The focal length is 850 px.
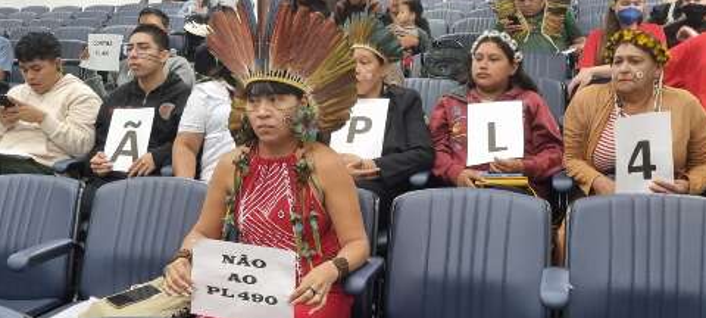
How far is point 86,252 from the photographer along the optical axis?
297 cm

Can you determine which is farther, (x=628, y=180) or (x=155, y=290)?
(x=628, y=180)

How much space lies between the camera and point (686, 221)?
8.26 ft

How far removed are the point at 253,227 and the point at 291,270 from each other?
0.42m

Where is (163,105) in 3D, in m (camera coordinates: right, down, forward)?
(-0.91, -0.26, 4.05)

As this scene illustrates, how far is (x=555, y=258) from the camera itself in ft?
10.00

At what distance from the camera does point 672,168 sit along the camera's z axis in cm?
305

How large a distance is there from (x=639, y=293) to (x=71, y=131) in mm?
2755

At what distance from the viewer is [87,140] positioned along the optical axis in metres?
4.14

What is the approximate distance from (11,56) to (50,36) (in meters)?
2.60

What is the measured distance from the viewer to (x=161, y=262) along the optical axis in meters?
2.92

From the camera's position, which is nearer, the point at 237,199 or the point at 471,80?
the point at 237,199

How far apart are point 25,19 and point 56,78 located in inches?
343

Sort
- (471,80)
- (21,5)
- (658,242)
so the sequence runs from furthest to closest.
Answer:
(21,5) → (471,80) → (658,242)

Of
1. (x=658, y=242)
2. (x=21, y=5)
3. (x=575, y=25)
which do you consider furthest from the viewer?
(x=21, y=5)

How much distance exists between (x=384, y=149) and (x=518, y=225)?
1074 mm

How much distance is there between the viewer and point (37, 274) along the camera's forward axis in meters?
2.98

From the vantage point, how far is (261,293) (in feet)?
7.19

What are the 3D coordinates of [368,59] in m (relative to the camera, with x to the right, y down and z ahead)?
(0.07, -0.44, 3.77)

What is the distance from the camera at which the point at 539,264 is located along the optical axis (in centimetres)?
260

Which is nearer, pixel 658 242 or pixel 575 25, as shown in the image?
pixel 658 242

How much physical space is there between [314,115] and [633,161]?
1254 millimetres

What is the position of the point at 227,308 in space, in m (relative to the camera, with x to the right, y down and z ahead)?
(-0.33, 0.39, 2.24)
